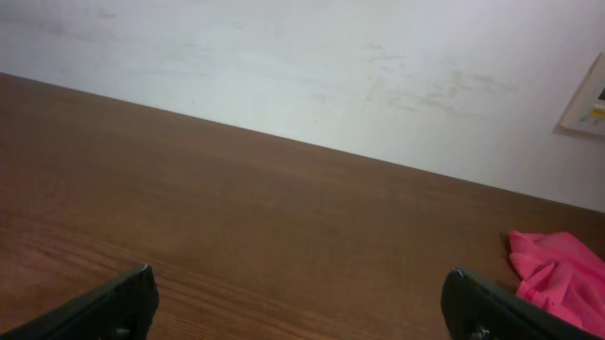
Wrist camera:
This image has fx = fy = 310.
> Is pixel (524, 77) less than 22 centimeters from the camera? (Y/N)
N
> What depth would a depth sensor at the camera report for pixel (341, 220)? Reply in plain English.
Somewhere near 42.5 centimeters.
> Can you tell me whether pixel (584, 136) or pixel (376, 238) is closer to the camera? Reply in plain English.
Pixel (376, 238), by the look of it.
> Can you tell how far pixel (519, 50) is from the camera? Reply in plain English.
Looks like 49.7 centimeters.
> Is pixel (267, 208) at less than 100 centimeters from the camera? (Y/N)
Y
